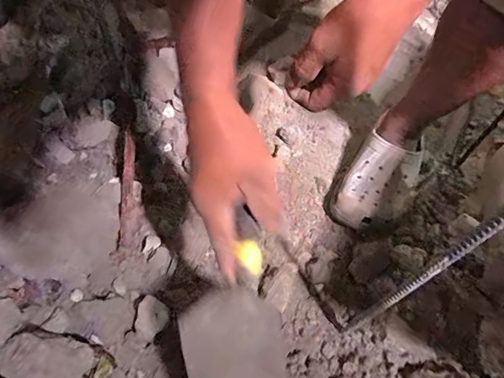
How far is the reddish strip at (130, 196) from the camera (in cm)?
53.8
